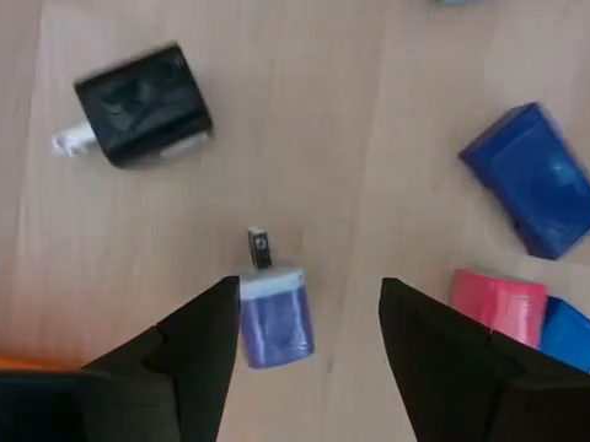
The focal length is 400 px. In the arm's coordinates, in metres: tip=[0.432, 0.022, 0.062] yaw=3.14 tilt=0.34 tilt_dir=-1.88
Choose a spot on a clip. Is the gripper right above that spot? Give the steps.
Clip: at (261, 249)
Going straight down, the gripper lands at: (288, 274)
Error right in the picture ~ -0.008 m
Error up in the picture ~ 0.008 m
Picture right, in the arm's axes = (cos(yaw), sin(yaw)) = (cos(3.14), sin(3.14)) = (-1.000, 0.002)
Picture up, in the arm's axes = (-sin(yaw), cos(yaw)) = (-0.002, -1.000)
Move = error right * picture right + error up * picture up = -0.008 * (-1.000, 0.002) + 0.008 * (-0.002, -1.000) = (0.008, -0.008) m
New position = tip + move = (0.432, 0.022) + (0.008, -0.008) = (0.440, 0.014) m
Length of the move = sqrt(0.008**2 + (-0.008)**2) = 0.011 m
Lined up (within 0.02 m)? 0.011 < 0.02, so yes
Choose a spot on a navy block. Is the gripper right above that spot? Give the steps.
Navy block: at (540, 178)
Going straight down, the gripper lands at: (288, 274)
Error right in the picture ~ 0.111 m
Error up in the picture ~ 0.037 m
Picture right, in the arm's axes = (cos(yaw), sin(yaw)) = (cos(3.14), sin(3.14)) = (-1.000, 0.002)
Picture up, in the arm's axes = (-sin(yaw), cos(yaw)) = (-0.002, -1.000)
Move = error right * picture right + error up * picture up = 0.111 * (-1.000, 0.002) + 0.037 * (-0.002, -1.000) = (-0.111, -0.037) m
New position = tip + move = (0.432, 0.022) + (-0.111, -0.037) = (0.321, -0.015) m
Length of the move = sqrt((-0.111)**2 + (-0.037)**2) = 0.117 m
Lined up (within 0.02 m)? 0.117 >= 0.02, so no
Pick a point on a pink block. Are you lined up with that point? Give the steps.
Pink block: at (495, 311)
Going straight down, the gripper lands at: (288, 274)
Error right in the picture ~ 0.086 m
Error up in the picture ~ -0.017 m
Picture right, in the arm's axes = (cos(yaw), sin(yaw)) = (cos(3.14), sin(3.14)) = (-1.000, 0.002)
Picture up, in the arm's axes = (-sin(yaw), cos(yaw)) = (-0.002, -1.000)
Move = error right * picture right + error up * picture up = 0.086 * (-1.000, 0.002) + (-0.017) * (-0.002, -1.000) = (-0.086, 0.017) m
New position = tip + move = (0.432, 0.022) + (-0.086, 0.017) = (0.346, 0.039) m
Length of the move = sqrt((-0.086)**2 + 0.017**2) = 0.088 m
Lined up (within 0.02 m)? 0.088 >= 0.02, so no
